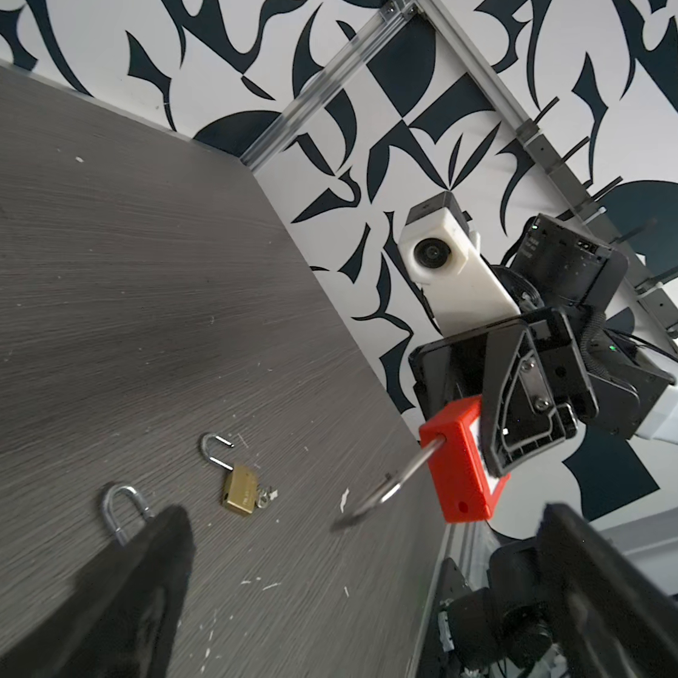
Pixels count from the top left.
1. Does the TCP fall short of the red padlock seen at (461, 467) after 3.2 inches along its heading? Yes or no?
No
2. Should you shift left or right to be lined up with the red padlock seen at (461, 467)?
Right
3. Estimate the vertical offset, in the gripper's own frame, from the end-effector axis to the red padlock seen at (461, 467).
Down 1.7 inches
